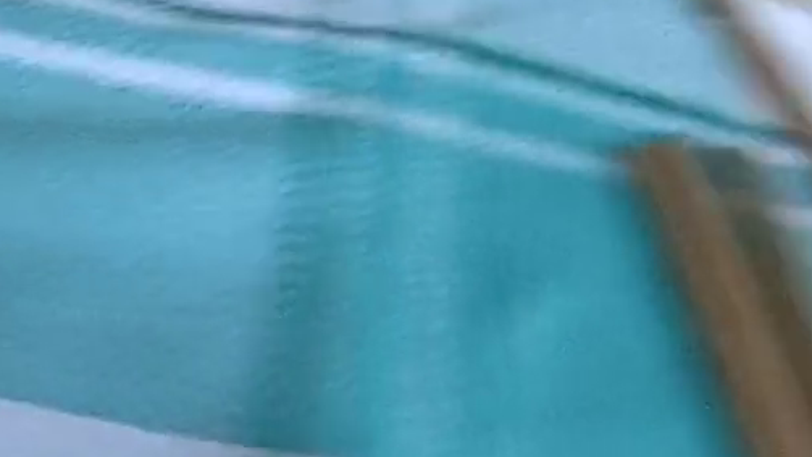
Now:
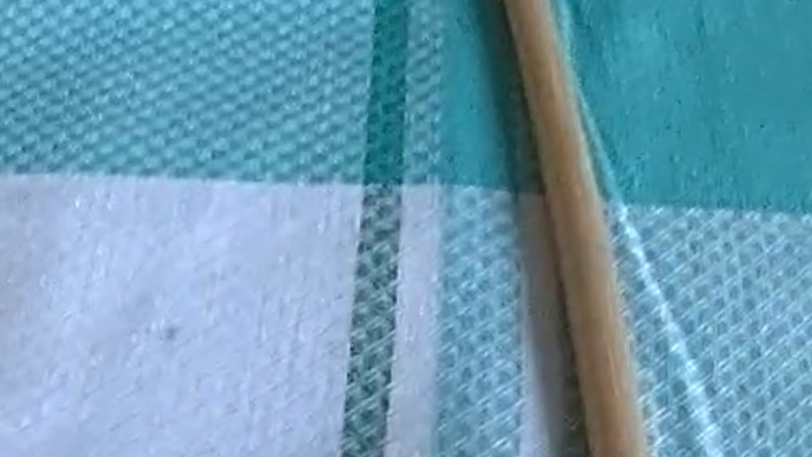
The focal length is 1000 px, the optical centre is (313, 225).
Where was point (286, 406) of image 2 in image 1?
out of view
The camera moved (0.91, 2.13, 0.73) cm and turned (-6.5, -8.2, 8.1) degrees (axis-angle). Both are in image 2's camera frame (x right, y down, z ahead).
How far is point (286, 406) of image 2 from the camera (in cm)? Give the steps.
In image 1: out of view, so can't triangulate
Depth ≈ 12.3 cm
